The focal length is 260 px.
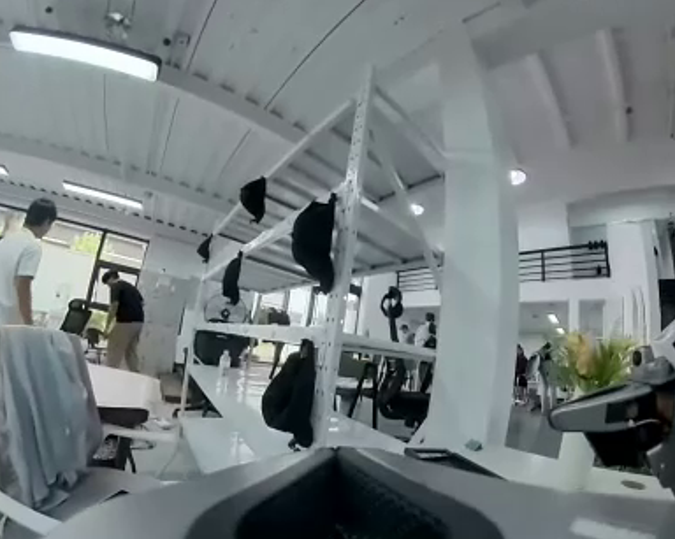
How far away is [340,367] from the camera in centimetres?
161.7

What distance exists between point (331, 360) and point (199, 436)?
178.3 centimetres

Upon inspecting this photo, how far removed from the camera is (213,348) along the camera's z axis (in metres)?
2.399

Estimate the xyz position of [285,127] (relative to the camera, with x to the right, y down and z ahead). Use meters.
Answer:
(-0.470, -1.336, 2.375)

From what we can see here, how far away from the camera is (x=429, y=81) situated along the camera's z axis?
1.827 meters

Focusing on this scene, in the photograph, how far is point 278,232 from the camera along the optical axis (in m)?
1.078

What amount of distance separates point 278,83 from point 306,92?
0.790ft

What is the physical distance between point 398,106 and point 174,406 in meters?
3.516

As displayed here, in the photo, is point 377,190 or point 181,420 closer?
point 377,190

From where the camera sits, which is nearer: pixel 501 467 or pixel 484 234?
pixel 501 467

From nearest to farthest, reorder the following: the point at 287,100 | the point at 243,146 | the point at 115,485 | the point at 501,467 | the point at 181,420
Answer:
the point at 501,467
the point at 115,485
the point at 181,420
the point at 287,100
the point at 243,146

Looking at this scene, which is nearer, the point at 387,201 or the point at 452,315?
the point at 452,315

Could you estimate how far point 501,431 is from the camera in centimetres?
72.0

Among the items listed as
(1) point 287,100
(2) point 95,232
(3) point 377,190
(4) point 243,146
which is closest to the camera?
(3) point 377,190

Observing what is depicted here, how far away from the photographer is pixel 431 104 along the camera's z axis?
2.024m

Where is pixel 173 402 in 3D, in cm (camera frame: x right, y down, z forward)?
(-205.9, 158.4, 268.2)

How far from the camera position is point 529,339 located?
5.352 meters

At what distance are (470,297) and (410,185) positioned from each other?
80.1cm

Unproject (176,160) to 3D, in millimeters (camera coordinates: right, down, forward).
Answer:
(-2000, -1444, 3035)

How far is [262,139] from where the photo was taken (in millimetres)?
2710

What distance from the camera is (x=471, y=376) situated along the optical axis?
29.16 inches

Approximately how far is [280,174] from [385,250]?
74.1cm

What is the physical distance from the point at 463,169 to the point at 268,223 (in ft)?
4.834
